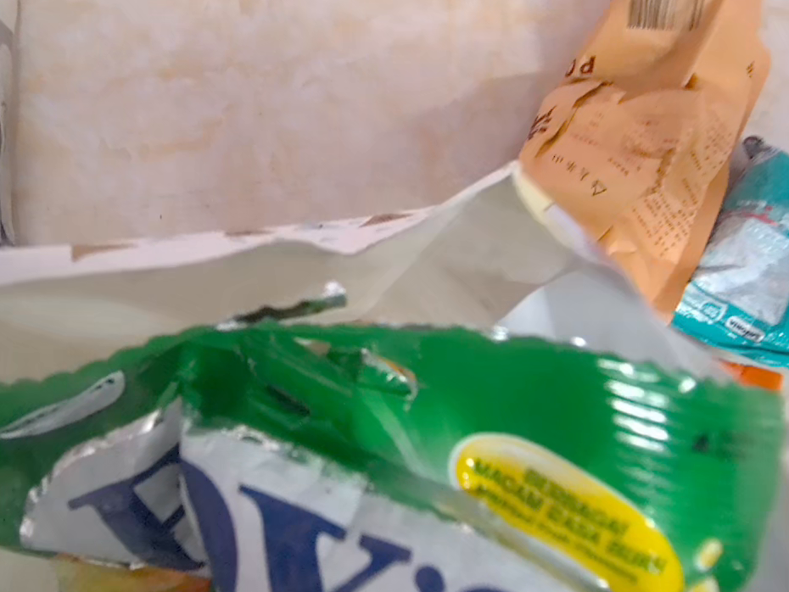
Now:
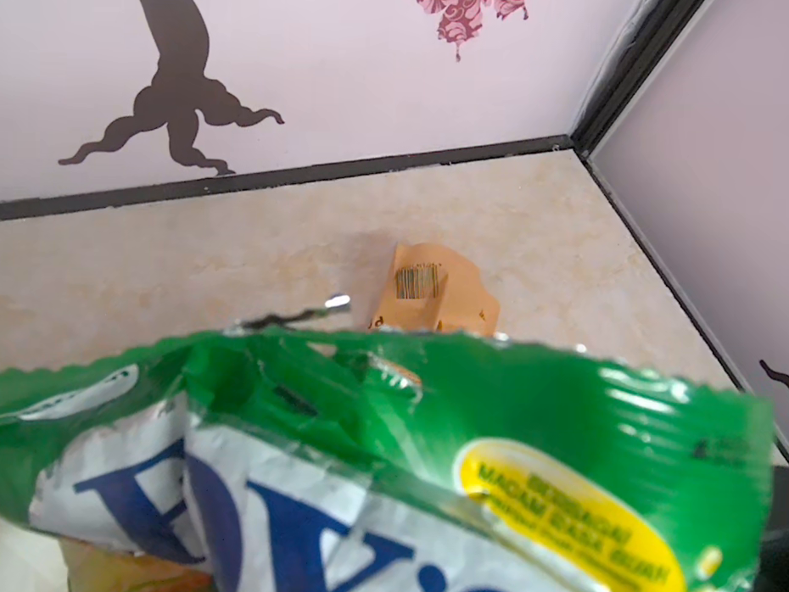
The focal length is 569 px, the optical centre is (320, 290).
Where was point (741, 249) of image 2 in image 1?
out of view
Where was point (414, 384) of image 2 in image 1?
moved
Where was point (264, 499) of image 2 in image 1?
moved
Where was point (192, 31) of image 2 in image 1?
out of view
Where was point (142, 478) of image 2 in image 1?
moved
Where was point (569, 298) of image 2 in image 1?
out of view
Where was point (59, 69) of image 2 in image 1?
out of view
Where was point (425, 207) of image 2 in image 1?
out of view
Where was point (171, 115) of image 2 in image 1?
out of view
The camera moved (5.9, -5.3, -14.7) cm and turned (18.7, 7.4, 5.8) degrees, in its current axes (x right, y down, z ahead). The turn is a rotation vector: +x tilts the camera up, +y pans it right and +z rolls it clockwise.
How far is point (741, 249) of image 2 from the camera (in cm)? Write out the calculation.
Match in image 1: out of view, so can't triangulate
Depth by eye ≈ 70.2 cm
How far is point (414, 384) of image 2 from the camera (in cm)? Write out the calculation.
Match in image 1: it moved, so can't triangulate
Depth by eye ≈ 7.0 cm
